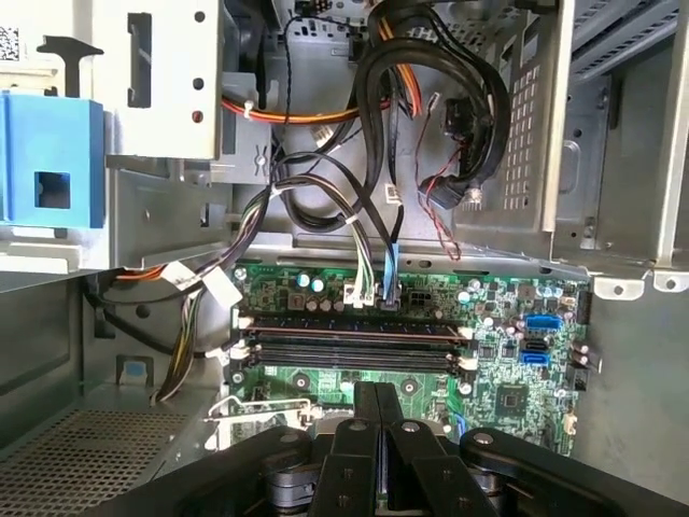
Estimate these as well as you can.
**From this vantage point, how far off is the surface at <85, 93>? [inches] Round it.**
5 inches

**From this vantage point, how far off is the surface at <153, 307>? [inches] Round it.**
12 inches

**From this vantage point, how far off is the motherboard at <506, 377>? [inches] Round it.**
12 inches

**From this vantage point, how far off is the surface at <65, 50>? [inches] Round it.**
5 inches

